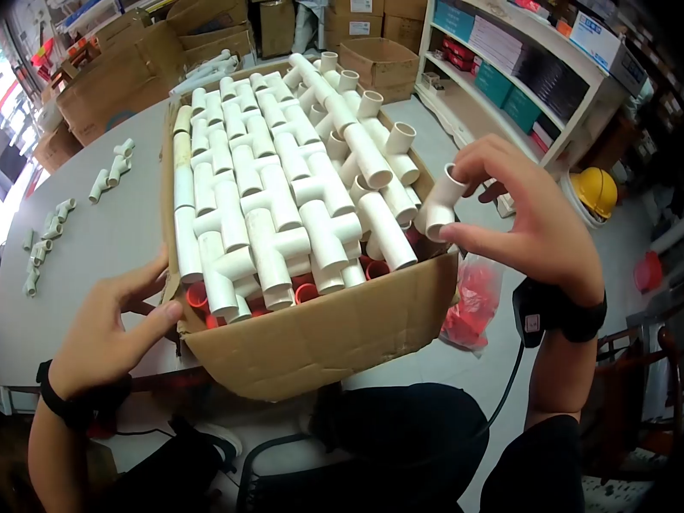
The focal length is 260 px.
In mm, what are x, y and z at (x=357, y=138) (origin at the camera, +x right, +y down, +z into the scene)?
(16, -111, 229)

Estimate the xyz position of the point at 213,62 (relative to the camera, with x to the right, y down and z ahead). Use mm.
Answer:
(-670, -1054, 1002)

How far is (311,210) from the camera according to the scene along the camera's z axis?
0.712 ft

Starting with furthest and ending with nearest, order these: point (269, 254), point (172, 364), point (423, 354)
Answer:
point (423, 354) → point (172, 364) → point (269, 254)

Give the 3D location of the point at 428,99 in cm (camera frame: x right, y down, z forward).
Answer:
(54.1, -94.4, 132.7)

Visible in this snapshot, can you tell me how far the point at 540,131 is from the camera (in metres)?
0.841

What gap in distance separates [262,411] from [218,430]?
0.450ft

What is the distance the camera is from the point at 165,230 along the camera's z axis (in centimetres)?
21.6

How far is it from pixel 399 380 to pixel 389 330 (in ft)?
2.088

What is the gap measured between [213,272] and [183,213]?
0.253 feet

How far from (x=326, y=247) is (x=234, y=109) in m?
0.234

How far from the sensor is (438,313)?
0.237 metres

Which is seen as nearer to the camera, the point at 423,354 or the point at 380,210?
the point at 380,210

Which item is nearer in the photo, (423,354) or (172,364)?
(172,364)

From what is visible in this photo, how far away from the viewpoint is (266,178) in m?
0.234

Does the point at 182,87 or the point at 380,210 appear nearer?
the point at 380,210

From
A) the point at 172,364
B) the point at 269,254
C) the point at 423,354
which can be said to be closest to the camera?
the point at 269,254

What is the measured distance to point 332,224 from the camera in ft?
0.687

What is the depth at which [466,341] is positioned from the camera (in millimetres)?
828

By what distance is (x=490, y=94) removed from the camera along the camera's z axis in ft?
3.280

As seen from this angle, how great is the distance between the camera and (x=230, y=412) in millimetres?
546

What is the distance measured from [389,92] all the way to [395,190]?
1357mm

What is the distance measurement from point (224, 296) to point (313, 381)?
0.120 metres
